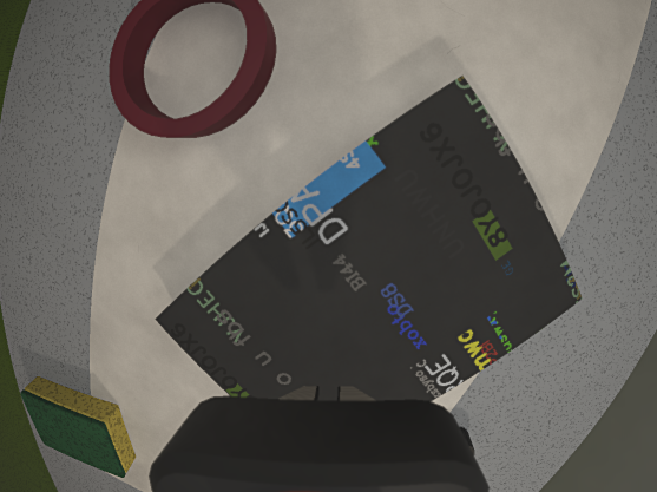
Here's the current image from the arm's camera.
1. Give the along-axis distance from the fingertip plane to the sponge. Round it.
~5 centimeters
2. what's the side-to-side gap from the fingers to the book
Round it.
right by 3 centimeters
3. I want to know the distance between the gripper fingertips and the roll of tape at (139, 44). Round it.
~22 centimeters
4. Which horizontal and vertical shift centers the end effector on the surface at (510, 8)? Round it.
right by 11 centimeters, up by 22 centimeters
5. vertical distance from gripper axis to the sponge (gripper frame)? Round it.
down by 8 centimeters
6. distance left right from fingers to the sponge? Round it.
left by 23 centimeters
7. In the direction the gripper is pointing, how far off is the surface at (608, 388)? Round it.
~7 centimeters
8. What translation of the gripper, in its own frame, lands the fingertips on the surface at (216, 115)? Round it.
left by 6 centimeters, up by 14 centimeters, forward by 1 centimeter
